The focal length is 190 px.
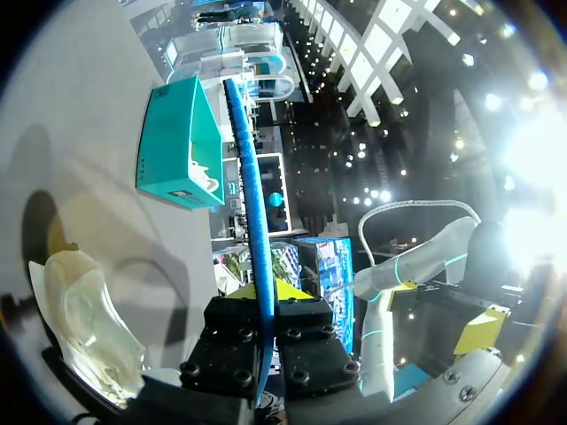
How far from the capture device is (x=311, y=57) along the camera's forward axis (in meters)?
6.09

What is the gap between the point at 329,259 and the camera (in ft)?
8.06

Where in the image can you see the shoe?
(89,320)

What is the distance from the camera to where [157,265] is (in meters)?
0.38

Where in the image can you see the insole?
(252,222)

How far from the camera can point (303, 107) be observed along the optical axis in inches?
259.86

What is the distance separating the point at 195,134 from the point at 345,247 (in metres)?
2.38

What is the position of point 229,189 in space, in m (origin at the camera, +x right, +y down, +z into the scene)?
(-1.640, -0.746, 6.154)

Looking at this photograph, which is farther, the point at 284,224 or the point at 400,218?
the point at 284,224

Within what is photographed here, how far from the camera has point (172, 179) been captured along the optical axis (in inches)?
13.17

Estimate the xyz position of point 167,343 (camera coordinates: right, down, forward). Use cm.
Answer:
(-27.2, 32.8, 31.8)

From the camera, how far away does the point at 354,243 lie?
5696 mm

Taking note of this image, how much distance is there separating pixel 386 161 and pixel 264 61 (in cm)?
485.3

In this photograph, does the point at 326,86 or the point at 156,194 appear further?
the point at 326,86

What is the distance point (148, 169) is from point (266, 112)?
7.21 m

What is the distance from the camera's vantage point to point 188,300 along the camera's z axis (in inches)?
20.48

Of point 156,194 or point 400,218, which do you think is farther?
point 400,218

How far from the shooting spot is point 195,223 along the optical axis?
0.72 meters

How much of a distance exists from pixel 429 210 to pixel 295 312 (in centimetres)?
481.0
